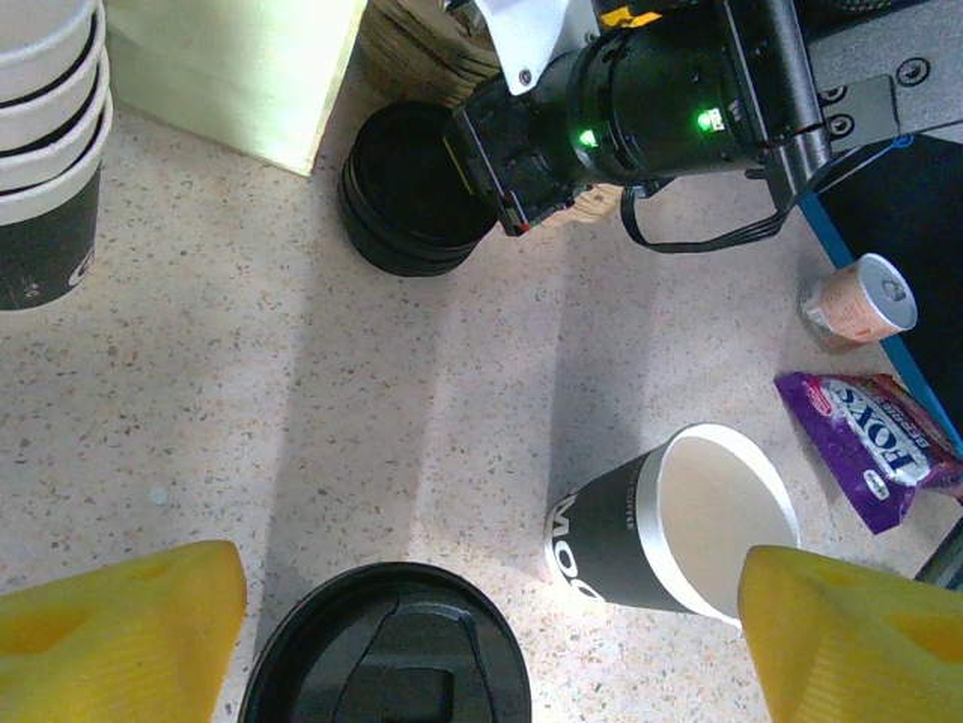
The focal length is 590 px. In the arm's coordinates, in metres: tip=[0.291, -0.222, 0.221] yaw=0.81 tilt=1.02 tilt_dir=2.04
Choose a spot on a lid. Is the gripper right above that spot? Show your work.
Lid: at (396, 640)
Spot straight below the gripper: (338, 605)
Offset right in the picture ≈ 0.016 m
Offset up in the picture ≈ -0.010 m
Picture right, in the arm's axes = (cos(yaw), sin(yaw)) = (cos(0.81), sin(0.81)) = (0.689, 0.724)
Picture up, in the arm's axes = (-sin(yaw), cos(yaw)) = (-0.724, 0.689)
Move = offset right · picture right + offset up · picture up = 0.016 · (0.689, 0.724) + (-0.010) · (-0.724, 0.689) = (0.018, 0.005) m
Target = tip + move = (0.291, -0.222) + (0.018, 0.005) = (0.309, -0.217) m
Distance to move = √(0.018² + 0.005²) = 0.019 m
Lined up (within 0.02 m)? 0.019 < 0.02, so yes
